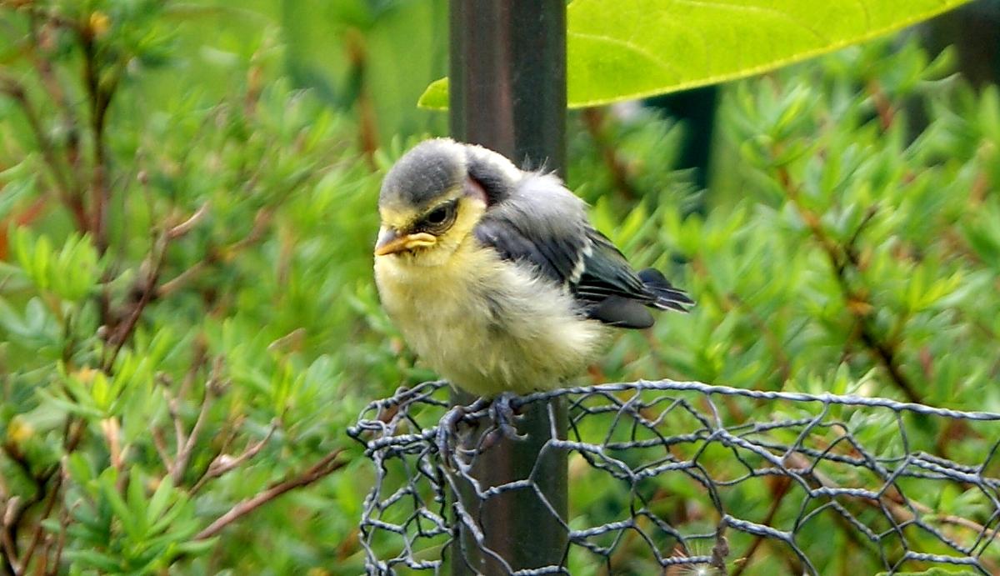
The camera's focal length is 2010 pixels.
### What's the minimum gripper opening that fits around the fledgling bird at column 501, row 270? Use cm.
5.2

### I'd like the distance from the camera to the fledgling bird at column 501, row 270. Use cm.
45.8

